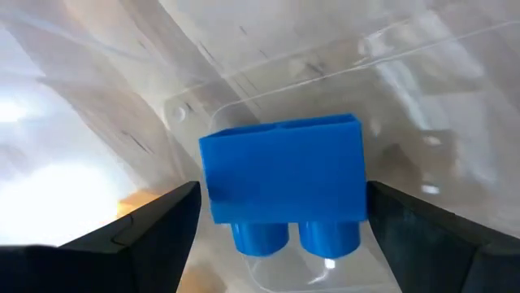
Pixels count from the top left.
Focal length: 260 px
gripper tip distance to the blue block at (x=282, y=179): 1.6 cm.
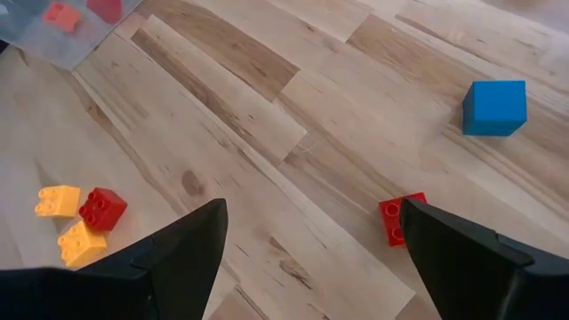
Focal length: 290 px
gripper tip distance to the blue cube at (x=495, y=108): 15.7 cm.
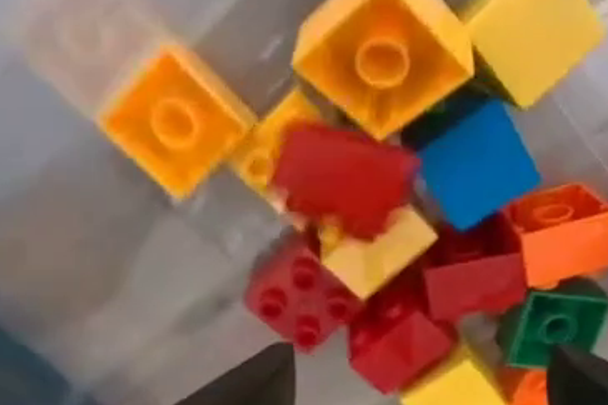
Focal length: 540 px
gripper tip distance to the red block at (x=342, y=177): 6.5 cm.
